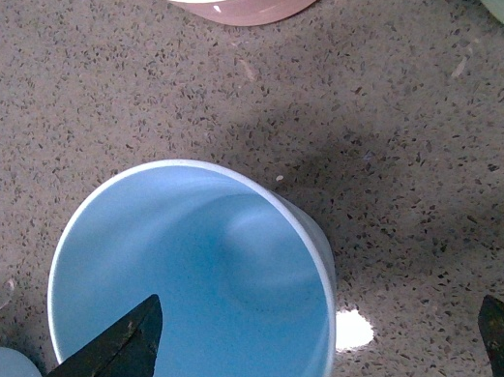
Operator: From the tips of the fingers, how far forward along the approach axis is the cup near column 236, row 262? (Unit: cm) Leave out the unit.
Robot: 6.6
Operator: How far is the cup near column 236, row 262 laterally from where the fingertips are? (Unit: cm) Leave out the unit. Use signs: + is right.
Robot: -2.8
